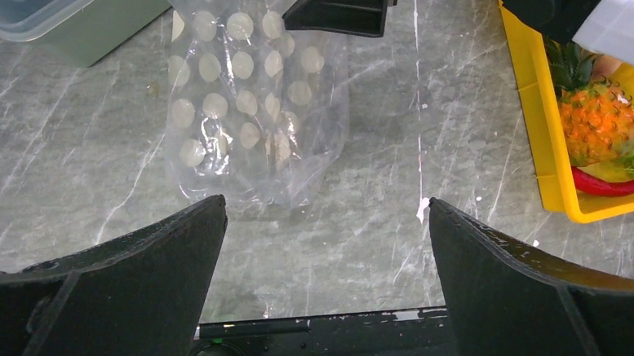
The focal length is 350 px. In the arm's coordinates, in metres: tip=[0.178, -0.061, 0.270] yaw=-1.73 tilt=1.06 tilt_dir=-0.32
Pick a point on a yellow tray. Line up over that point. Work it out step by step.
Yellow tray: pixel (587, 208)
Going straight down, the gripper lands at: (272, 210)
Gap right in the image: about 0.395 m
Gap up in the image: about 0.007 m
Image right, in the arm's axes = (cos(yaw), sin(yaw)) = (cos(-1.73), sin(-1.73)) = (-0.159, -0.987)
Image up, in the arm's axes = (-sin(yaw), cos(yaw)) = (0.987, -0.159)
Move = gap right * image right + gap up * image up = 0.395 * (-0.159, -0.987) + 0.007 * (0.987, -0.159) = (-0.056, -0.391) m
Goal = tip + move = (0.178, -0.061) + (-0.056, -0.391) = (0.122, -0.452) m
Length of the move = sqrt((-0.056)^2 + (-0.391)^2) = 0.395 m
Already lined up (within 0.02 m)? 0.395 >= 0.02, so no
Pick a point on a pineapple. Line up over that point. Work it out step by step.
Pineapple: pixel (601, 121)
Going straight down, the gripper lands at: (272, 210)
Gap right in the image: about 0.372 m
Gap up in the image: about 0.108 m
Image right, in the arm's axes = (cos(yaw), sin(yaw)) = (cos(-1.73), sin(-1.73)) = (-0.159, -0.987)
Image up, in the arm's axes = (-sin(yaw), cos(yaw)) = (0.987, -0.159)
Move = gap right * image right + gap up * image up = 0.372 * (-0.159, -0.987) + 0.108 * (0.987, -0.159) = (0.047, -0.384) m
Goal = tip + move = (0.178, -0.061) + (0.047, -0.384) = (0.225, -0.445) m
Length of the move = sqrt(0.047^2 + (-0.384)^2) = 0.387 m
Already lined up (within 0.02 m)? 0.387 >= 0.02, so no
